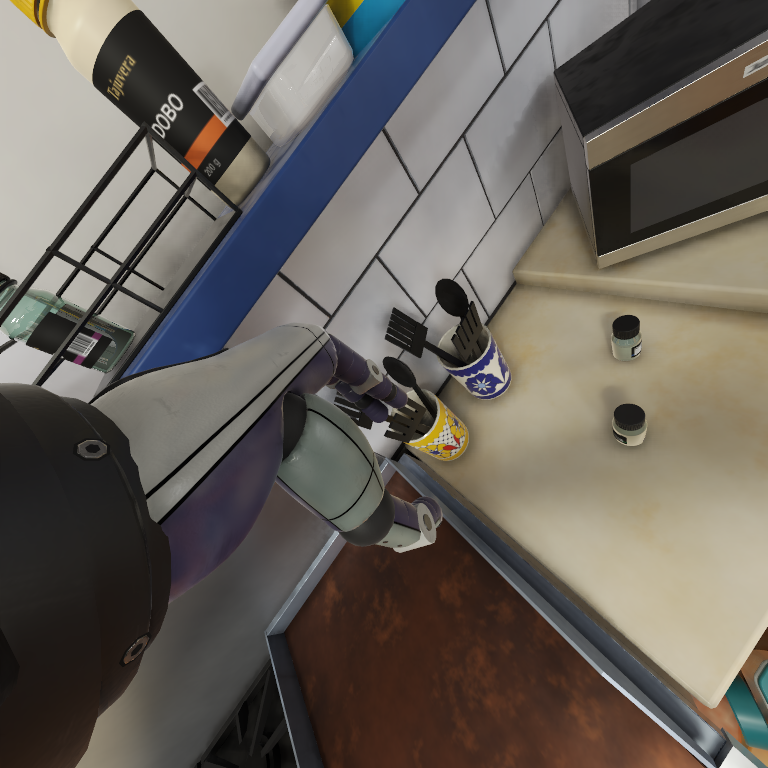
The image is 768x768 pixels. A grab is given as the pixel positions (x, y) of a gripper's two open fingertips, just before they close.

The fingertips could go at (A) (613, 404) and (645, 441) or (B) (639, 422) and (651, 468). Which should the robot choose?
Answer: A

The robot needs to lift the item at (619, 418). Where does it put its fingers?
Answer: [[606, 420], [653, 423]]

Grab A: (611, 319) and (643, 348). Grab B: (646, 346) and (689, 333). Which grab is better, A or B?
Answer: A

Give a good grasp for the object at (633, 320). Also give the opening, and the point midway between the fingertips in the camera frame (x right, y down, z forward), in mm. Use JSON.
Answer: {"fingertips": [[606, 335], [647, 331]], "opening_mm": 58, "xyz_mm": [448, -93, 521]}

